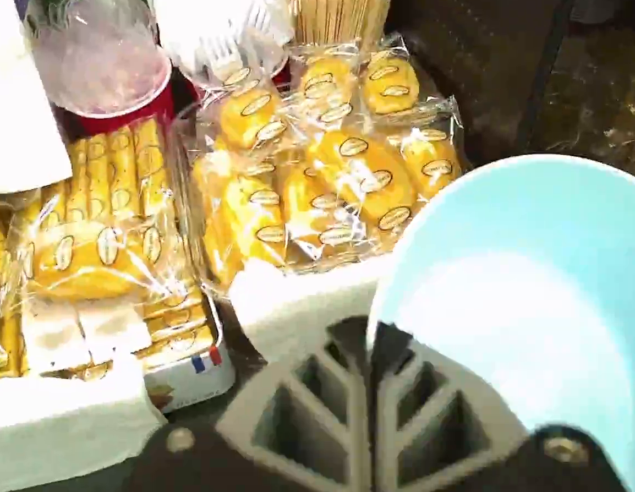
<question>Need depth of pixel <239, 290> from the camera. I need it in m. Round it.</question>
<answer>0.32 m.</answer>
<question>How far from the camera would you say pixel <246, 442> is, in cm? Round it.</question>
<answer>Around 8 cm.</answer>
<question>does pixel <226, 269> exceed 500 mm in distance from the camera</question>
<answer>No.</answer>
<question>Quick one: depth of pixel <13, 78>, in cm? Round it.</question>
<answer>It's 37 cm away.</answer>
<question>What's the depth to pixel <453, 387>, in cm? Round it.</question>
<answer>Somewhere near 9 cm.</answer>
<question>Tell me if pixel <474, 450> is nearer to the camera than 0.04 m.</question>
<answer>No.</answer>
